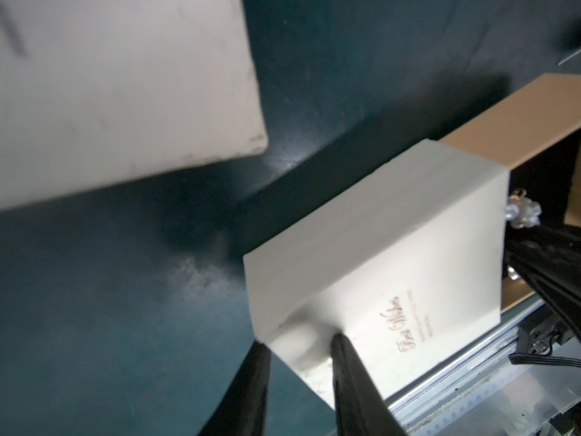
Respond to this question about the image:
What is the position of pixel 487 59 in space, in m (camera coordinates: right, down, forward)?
(0.083, -0.063, 0.097)

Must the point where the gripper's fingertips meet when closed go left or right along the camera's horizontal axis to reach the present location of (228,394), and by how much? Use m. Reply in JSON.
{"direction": "left", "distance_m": 0.022}

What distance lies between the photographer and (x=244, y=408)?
0.206ft

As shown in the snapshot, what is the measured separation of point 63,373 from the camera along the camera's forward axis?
0.112 meters

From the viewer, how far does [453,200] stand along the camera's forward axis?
8.3 centimetres

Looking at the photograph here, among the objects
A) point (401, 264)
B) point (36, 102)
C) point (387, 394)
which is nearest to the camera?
point (36, 102)

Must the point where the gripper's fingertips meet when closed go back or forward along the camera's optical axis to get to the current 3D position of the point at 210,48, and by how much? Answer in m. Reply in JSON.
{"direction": "back", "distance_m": 0.025}

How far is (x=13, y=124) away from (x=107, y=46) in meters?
0.032

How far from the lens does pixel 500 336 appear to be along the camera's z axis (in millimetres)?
233

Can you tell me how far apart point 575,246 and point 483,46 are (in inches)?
3.70

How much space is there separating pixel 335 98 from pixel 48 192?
0.331 ft

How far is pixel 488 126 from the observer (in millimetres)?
99

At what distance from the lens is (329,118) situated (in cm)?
9.3

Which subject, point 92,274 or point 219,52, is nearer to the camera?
point 219,52

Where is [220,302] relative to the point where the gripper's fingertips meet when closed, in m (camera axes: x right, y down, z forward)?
(-0.038, -0.011, 0.023)

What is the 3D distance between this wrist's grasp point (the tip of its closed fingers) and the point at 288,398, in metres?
0.096

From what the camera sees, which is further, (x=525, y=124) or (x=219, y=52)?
(x=525, y=124)

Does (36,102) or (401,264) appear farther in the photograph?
(401,264)

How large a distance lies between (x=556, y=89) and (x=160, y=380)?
0.731 ft

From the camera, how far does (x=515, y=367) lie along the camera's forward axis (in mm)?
284

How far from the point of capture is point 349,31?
8.1 cm

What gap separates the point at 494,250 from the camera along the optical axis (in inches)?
3.93

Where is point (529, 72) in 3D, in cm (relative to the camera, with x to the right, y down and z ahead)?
(11.0, -6.3, 10.5)

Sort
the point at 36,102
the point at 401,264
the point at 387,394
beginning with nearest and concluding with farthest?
the point at 36,102 → the point at 401,264 → the point at 387,394

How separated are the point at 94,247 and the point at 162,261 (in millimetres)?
22

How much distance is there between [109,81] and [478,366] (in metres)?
0.357

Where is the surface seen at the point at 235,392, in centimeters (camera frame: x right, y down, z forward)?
(-1.5, 4.4, 6.8)
